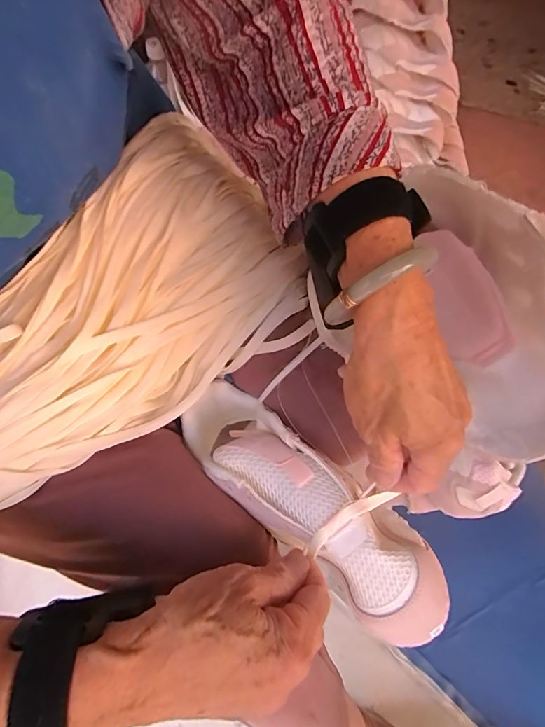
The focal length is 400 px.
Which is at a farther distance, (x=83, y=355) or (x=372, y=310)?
(x=83, y=355)

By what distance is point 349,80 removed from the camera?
0.659 feet

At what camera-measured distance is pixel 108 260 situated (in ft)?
0.92

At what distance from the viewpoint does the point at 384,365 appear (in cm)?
20.2

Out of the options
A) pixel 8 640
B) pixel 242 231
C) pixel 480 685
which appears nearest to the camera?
pixel 8 640

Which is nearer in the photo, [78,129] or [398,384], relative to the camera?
[398,384]

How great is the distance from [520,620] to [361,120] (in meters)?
0.70

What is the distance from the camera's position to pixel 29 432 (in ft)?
0.80

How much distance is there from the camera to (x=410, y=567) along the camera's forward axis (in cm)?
25.0

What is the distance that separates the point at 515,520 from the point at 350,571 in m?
0.45

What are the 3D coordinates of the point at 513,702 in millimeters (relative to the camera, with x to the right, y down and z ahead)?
(333, 469, 559)

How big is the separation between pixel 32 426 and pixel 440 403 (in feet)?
0.77

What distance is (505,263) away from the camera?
273 mm

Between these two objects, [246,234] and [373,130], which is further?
[246,234]

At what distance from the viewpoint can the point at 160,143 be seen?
1.013ft

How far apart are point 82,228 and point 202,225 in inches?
3.22

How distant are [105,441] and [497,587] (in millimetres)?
606

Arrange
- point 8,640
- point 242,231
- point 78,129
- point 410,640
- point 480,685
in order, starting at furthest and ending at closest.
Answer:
point 480,685, point 242,231, point 410,640, point 78,129, point 8,640

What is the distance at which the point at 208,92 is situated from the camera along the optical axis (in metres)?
0.26

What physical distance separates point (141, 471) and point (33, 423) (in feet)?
0.24

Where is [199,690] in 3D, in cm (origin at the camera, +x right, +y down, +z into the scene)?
(-3.2, 14.4, 17.8)

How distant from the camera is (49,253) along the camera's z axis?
27.5 cm

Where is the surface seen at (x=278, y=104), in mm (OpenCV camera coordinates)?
(3, -140, 218)
